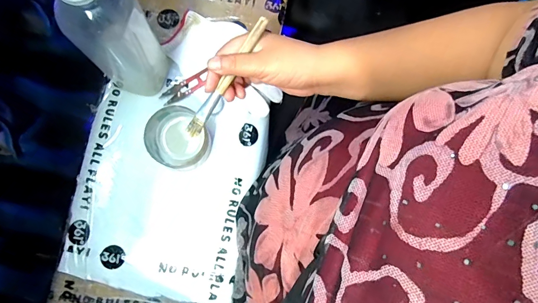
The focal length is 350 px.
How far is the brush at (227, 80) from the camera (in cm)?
38.2
